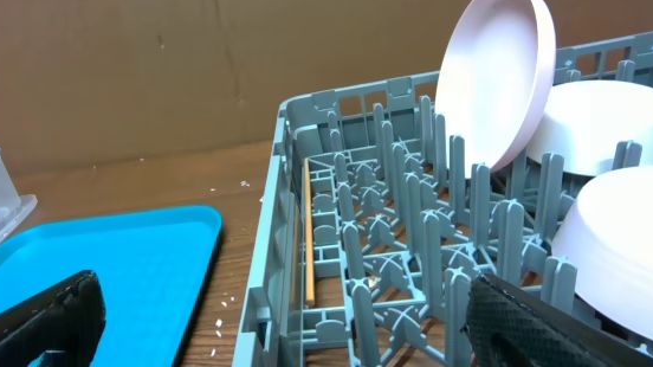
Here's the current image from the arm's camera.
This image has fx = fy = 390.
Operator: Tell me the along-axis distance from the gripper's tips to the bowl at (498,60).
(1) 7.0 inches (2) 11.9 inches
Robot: (2) 11.9 inches
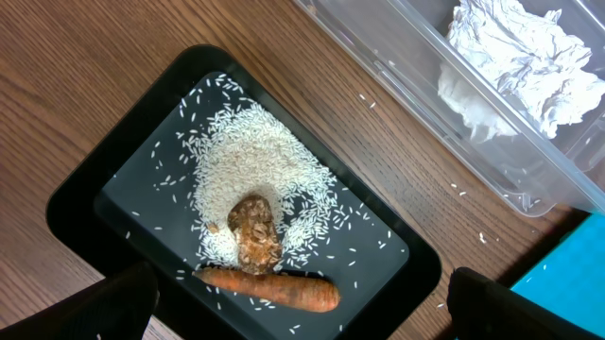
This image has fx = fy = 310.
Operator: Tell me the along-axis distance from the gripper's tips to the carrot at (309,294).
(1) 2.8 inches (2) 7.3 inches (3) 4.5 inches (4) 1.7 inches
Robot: (3) 4.5 inches
